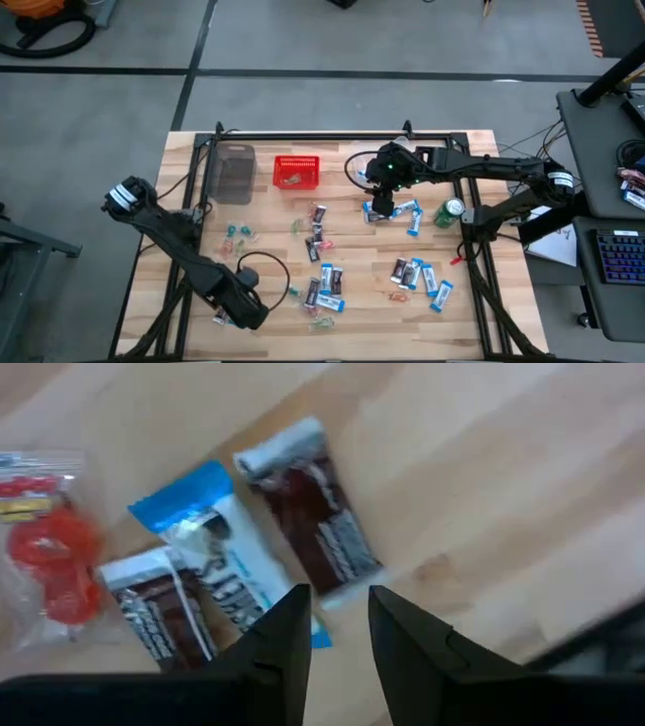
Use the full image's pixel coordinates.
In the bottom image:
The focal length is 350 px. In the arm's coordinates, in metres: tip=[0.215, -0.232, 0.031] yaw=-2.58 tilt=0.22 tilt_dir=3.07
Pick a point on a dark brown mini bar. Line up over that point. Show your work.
Dark brown mini bar: pixel (317, 526)
Where the gripper would land: (322, 553)
Offset right in the picture ≈ -0.001 m
Offset up in the picture ≈ 0.011 m
Picture right, in the arm's axes = (cos(yaw), sin(yaw)) = (cos(-2.58), sin(-2.58)) = (-0.846, -0.533)
Picture up, in the arm's axes = (-sin(yaw), cos(yaw)) = (0.533, -0.846)
Move = offset right · picture right + offset up · picture up = -0.001 · (-0.846, -0.533) + 0.011 · (0.533, -0.846) = (0.007, -0.009) m
New position = tip + move = (0.215, -0.232) + (0.007, -0.009) = (0.222, -0.241) m
Distance to move = √(0.007² + (-0.009)²) = 0.011 m
Lined up already (within 0.02 m)? 0.011 < 0.02, so yes
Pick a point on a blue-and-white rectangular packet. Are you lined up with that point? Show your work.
Blue-and-white rectangular packet: pixel (215, 551)
Where the gripper would land: (322, 553)
Offset right in the picture ≈ -0.039 m
Offset up in the picture ≈ 0.007 m
Picture right, in the arm's axes = (cos(yaw), sin(yaw)) = (cos(-2.58), sin(-2.58)) = (-0.846, -0.533)
Picture up, in the arm's axes = (-sin(yaw), cos(yaw)) = (0.533, -0.846)
Move = offset right · picture right + offset up · picture up = -0.039 · (-0.846, -0.533) + 0.007 · (0.533, -0.846) = (0.037, 0.015) m
New position = tip + move = (0.215, -0.232) + (0.037, 0.015) = (0.252, -0.217) m
Distance to move = √(0.037² + 0.015²) = 0.040 m
Lined up (within 0.02 m)? 0.040 ≥ 0.02, so no
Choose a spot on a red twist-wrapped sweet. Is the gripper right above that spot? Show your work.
Red twist-wrapped sweet: pixel (53, 551)
Where the gripper would land: (322, 553)
Offset right in the picture ≈ -0.095 m
Offset up in the picture ≈ 0.008 m
Picture right, in the arm's axes = (cos(yaw), sin(yaw)) = (cos(-2.58), sin(-2.58)) = (-0.846, -0.533)
Picture up, in the arm's axes = (-sin(yaw), cos(yaw)) = (0.533, -0.846)
Move = offset right · picture right + offset up · picture up = -0.095 · (-0.846, -0.533) + 0.008 · (0.533, -0.846) = (0.085, 0.044) m
New position = tip + move = (0.215, -0.232) + (0.085, 0.044) = (0.300, -0.188) m
Distance to move = √(0.085² + 0.044²) = 0.096 m
Lined up (within 0.02 m)? 0.096 ≥ 0.02, so no
